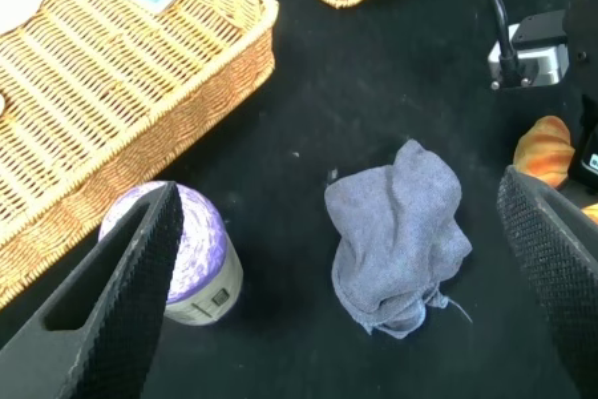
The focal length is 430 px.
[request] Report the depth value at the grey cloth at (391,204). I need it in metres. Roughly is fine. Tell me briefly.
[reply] About 0.29 metres.
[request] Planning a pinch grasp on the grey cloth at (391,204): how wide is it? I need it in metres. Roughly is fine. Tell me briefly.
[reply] 0.09 metres
